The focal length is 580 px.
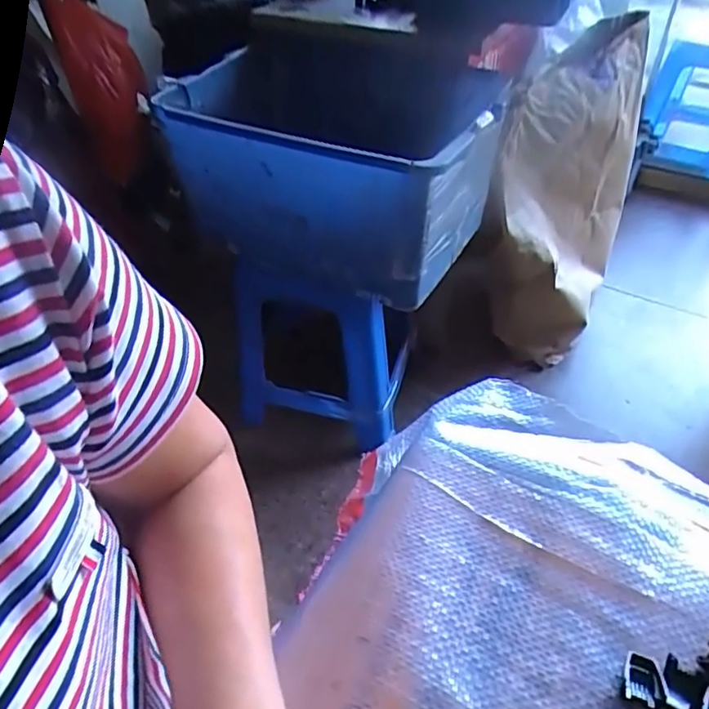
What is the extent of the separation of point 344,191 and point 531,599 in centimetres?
61.8

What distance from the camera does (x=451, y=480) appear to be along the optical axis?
1.207ft

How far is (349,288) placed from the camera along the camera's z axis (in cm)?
98.0

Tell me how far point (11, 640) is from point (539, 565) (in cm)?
26.1

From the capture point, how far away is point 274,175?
86.3 cm

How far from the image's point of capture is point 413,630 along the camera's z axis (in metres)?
0.301

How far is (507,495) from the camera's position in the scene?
1.175ft

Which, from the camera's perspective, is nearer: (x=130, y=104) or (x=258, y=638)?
(x=258, y=638)

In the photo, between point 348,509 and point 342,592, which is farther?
point 348,509

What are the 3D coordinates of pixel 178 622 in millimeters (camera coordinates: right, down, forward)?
(-87, 132, 283)

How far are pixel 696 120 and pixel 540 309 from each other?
1.521 meters

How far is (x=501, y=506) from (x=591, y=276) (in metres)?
1.288

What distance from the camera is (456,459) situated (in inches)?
14.95

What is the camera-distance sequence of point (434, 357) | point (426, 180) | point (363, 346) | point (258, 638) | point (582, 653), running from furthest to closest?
1. point (434, 357)
2. point (363, 346)
3. point (426, 180)
4. point (582, 653)
5. point (258, 638)

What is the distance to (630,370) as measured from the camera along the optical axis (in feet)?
4.711

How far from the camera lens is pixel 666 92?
93.94 inches

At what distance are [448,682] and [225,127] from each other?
0.755 metres

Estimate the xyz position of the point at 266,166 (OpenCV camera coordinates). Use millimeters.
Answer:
(-129, -277, 846)

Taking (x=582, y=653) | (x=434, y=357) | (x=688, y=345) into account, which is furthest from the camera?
(x=434, y=357)

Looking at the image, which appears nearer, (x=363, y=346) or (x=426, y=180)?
(x=426, y=180)

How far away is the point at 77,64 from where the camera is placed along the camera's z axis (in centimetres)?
111.0

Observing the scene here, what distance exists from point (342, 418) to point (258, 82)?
0.720 meters

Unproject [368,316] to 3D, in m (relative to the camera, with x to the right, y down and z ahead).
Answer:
(0.025, -0.066, 1.005)
